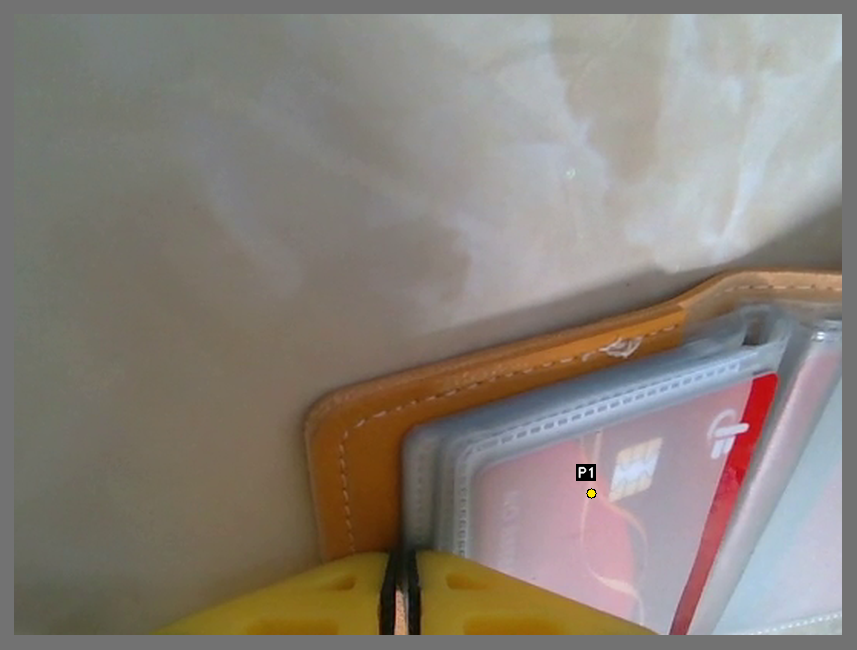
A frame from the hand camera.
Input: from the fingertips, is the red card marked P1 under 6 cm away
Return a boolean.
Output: true
